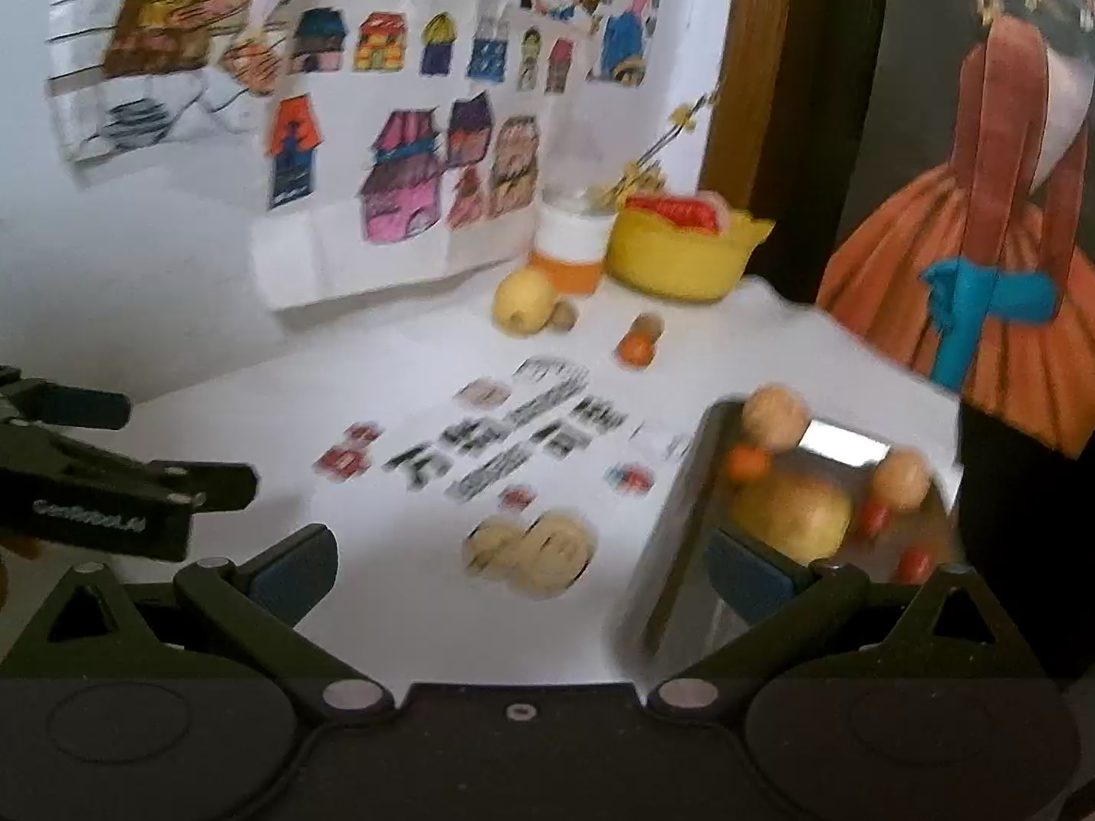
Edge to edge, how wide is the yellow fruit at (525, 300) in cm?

roughly 5 centimeters

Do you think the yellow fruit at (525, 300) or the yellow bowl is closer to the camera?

The yellow fruit, I think.

